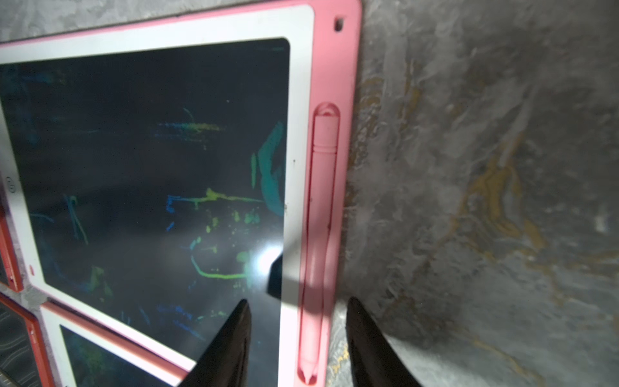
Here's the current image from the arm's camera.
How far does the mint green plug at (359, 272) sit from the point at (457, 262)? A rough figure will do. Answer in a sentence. The camera can't see the mint green plug from here.
Please verify whether the lens is less than 4 cm from the point at (426, 115). No.
Does the camera see the point at (514, 206) from a shorter distance than the point at (325, 323)? Yes.
Where in the image can you see a pink-framed writing tablet? (151, 151)
